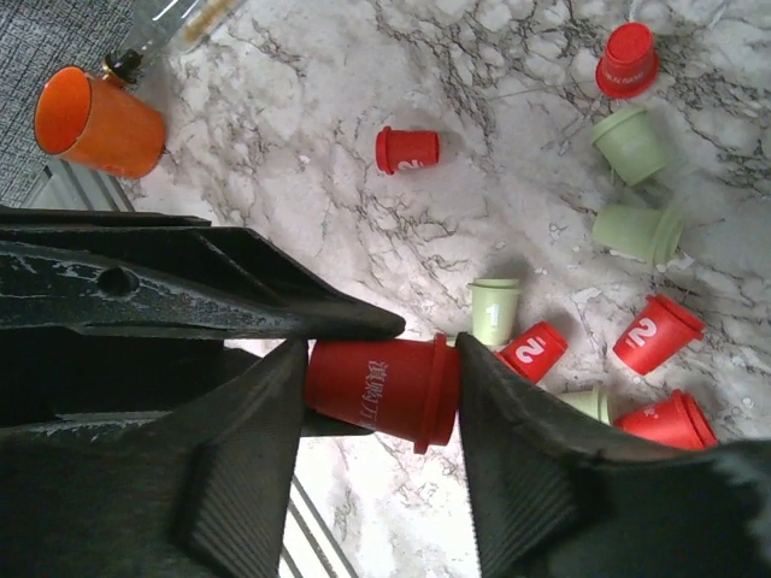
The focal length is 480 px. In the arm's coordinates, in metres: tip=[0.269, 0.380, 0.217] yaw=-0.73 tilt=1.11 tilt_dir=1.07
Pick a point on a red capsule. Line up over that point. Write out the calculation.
Red capsule: pixel (383, 387)
Where the gripper would land: (370, 349)
Offset right in the image ≈ 0.009 m
Offset up in the image ≈ -0.012 m
Image right, in the arm's axes = (cos(yaw), sin(yaw)) = (cos(-0.73), sin(-0.73)) = (0.745, -0.667)
Image up, in the arm's axes = (-sin(yaw), cos(yaw)) = (0.667, 0.745)
Move = offset right * image right + offset up * image up = 0.009 * (0.745, -0.667) + (-0.012) * (0.667, 0.745) = (-0.001, -0.015) m
Target = tip + move = (0.269, 0.380) + (-0.001, -0.015) = (0.268, 0.365) m
Distance to move = sqrt((-0.001)^2 + (-0.015)^2) = 0.015 m
Lined up already (within 0.02 m)? 0.015 < 0.02, so yes
